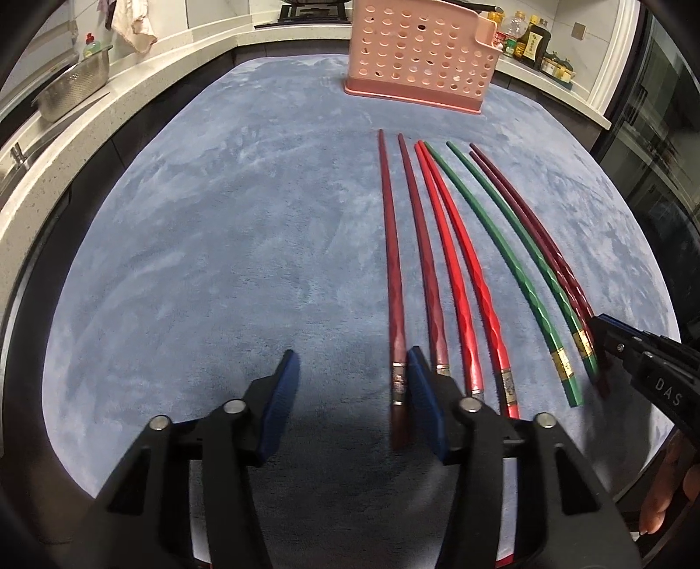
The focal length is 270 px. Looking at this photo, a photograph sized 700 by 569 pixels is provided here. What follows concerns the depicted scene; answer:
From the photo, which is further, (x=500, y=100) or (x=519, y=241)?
(x=500, y=100)

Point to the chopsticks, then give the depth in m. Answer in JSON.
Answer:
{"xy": [394, 306], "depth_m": 0.137}

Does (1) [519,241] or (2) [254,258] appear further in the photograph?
(1) [519,241]

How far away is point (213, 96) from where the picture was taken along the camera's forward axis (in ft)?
0.888

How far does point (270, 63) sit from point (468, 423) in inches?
21.90

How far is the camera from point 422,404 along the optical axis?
0.089 meters

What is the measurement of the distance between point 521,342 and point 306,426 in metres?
0.123

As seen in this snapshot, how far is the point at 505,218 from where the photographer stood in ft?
0.584

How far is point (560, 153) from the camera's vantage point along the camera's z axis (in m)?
0.270

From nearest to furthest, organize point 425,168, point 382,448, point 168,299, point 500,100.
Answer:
point 382,448 < point 168,299 < point 425,168 < point 500,100

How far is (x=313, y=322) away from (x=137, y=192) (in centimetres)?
20.3

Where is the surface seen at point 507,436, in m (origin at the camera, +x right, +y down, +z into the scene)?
(0.048, 0.046, 0.062)

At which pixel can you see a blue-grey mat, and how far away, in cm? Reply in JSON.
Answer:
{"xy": [218, 262], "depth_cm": 14.3}

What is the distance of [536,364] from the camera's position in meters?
0.123

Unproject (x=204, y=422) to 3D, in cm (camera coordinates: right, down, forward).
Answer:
(-4.4, 4.2, 6.5)

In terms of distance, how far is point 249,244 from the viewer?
15.0 cm

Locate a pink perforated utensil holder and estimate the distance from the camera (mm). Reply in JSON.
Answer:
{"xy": [419, 57], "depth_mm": 219}

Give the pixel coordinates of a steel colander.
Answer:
(74, 88)

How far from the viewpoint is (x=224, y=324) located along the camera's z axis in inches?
4.95

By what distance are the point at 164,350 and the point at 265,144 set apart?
181mm

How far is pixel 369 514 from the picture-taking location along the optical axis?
8.6 cm
